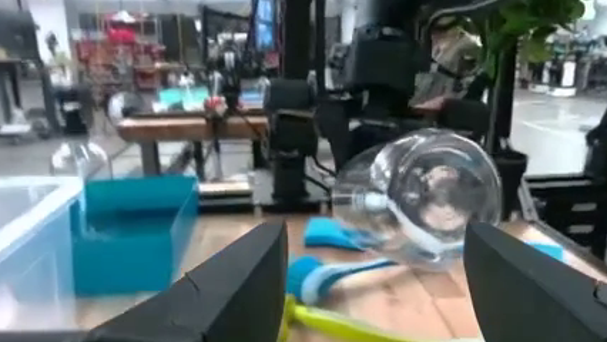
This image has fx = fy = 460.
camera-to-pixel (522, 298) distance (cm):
7.6
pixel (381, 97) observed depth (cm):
38.3
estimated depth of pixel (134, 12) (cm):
473.8
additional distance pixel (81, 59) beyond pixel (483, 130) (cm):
446.5
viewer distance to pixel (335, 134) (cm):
38.6
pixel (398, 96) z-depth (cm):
37.5
